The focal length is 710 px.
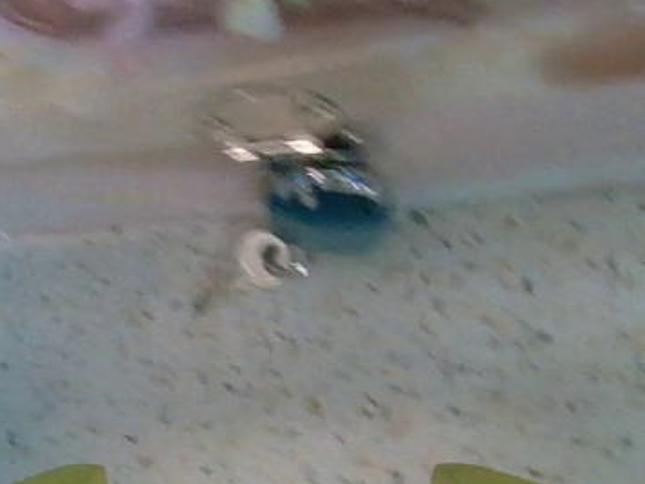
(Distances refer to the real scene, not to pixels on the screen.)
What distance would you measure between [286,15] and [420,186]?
2.66 inches

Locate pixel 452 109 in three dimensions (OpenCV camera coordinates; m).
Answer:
(0.020, -0.020, 0.110)

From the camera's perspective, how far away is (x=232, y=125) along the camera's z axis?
113mm

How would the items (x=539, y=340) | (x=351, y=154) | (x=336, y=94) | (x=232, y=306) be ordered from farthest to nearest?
1. (x=232, y=306)
2. (x=539, y=340)
3. (x=351, y=154)
4. (x=336, y=94)

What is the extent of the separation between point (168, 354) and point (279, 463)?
0.135 feet

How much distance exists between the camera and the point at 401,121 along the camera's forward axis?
11.4 cm

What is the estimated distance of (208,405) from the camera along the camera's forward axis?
18.0 centimetres

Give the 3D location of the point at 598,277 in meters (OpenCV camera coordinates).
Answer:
(0.060, 0.008, 0.160)

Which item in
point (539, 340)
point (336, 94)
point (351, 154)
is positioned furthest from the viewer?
point (539, 340)

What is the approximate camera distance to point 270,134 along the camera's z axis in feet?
0.380

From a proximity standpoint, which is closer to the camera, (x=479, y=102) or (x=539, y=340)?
(x=479, y=102)

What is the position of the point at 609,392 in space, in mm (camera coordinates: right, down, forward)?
(60, 32, 155)

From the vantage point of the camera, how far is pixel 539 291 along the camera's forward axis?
0.535 feet

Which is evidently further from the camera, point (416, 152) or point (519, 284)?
point (519, 284)

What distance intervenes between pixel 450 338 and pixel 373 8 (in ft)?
0.304

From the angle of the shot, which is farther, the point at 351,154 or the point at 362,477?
the point at 362,477

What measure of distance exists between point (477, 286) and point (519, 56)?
3.23 inches

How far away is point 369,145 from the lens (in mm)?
124

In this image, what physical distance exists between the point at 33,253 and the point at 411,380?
117 mm

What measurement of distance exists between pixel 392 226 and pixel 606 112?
6.9 cm

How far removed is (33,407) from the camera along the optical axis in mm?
195

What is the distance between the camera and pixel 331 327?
0.573ft

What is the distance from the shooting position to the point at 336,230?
0.139 metres
